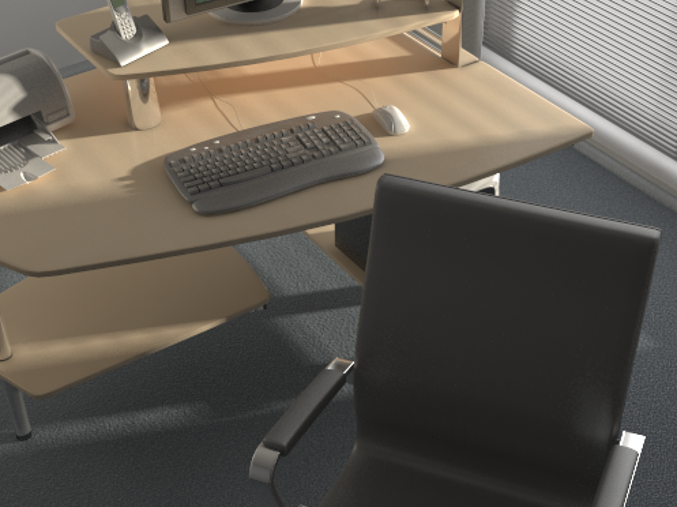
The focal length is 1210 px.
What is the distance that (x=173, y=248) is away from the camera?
2498 mm

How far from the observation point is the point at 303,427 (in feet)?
6.66

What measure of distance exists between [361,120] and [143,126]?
0.52 meters

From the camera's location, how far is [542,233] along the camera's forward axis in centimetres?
203

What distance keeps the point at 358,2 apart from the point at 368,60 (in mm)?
160

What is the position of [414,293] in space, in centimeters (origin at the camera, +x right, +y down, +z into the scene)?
(13, 7, 214)

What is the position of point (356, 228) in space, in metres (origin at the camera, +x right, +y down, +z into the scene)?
(0.05, -0.07, 3.34)

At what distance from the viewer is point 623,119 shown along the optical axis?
4.03 m

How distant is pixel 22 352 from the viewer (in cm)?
292

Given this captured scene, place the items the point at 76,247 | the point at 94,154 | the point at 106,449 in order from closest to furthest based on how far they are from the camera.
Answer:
1. the point at 76,247
2. the point at 94,154
3. the point at 106,449

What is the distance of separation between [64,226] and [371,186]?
670mm

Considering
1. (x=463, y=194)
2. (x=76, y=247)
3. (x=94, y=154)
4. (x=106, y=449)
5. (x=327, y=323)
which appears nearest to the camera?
(x=463, y=194)

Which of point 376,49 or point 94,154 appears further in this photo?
point 376,49

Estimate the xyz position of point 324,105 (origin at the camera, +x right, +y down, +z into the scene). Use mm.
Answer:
(-34, -356, 2945)

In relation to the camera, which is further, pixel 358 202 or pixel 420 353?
pixel 358 202

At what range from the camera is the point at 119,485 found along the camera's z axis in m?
2.94

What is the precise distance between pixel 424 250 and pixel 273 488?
0.49 meters

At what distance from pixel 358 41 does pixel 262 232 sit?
609 millimetres

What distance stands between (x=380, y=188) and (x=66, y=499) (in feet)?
4.27

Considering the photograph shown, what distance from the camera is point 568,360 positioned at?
6.79 ft

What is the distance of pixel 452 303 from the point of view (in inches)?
83.5

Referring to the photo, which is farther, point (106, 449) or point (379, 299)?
point (106, 449)

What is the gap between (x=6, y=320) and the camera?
3017 mm
